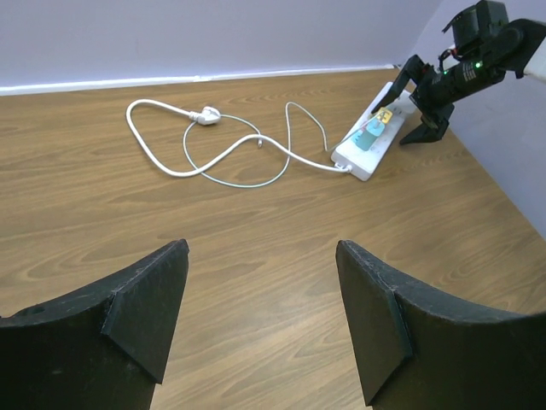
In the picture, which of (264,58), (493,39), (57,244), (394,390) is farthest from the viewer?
(264,58)

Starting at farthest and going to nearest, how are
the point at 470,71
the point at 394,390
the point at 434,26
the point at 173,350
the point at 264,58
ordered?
1. the point at 434,26
2. the point at 264,58
3. the point at 470,71
4. the point at 173,350
5. the point at 394,390

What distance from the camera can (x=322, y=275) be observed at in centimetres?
48.6

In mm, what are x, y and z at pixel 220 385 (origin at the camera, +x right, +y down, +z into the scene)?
(-62, 200, 377)

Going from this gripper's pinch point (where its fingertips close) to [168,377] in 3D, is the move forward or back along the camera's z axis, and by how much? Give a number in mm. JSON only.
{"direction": "forward", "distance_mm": 218}

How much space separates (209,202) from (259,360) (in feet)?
0.760

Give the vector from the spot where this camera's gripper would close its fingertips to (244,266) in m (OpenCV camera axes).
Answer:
(-0.037, 0.061, 0.313)

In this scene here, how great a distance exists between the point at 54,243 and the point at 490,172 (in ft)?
2.754

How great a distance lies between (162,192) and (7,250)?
19.6 centimetres

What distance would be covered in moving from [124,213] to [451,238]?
54.0 centimetres

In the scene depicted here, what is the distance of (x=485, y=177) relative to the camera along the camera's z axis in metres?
0.715

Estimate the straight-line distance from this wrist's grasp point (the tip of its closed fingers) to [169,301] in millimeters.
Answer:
46

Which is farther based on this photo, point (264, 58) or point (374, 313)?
point (264, 58)

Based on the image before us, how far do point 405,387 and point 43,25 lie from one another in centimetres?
62.3

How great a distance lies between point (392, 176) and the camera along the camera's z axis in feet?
2.095

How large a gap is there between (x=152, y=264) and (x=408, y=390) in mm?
83

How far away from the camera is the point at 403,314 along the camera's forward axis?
0.255ft

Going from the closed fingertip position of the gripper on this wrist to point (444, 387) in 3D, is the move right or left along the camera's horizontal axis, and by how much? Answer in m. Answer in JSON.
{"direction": "right", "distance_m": 0.038}

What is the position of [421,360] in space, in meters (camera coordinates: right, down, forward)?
(0.030, 0.031, 0.069)

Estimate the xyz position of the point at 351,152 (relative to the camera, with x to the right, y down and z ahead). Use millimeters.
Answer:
(136, -103, 600)

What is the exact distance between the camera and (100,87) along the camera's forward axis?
57.1 centimetres

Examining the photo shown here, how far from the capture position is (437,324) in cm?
6.2

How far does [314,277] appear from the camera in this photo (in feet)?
1.580

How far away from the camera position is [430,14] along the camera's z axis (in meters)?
0.783

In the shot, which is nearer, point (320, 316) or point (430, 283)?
point (320, 316)

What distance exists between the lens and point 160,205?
0.478m

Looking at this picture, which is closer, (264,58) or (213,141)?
(213,141)
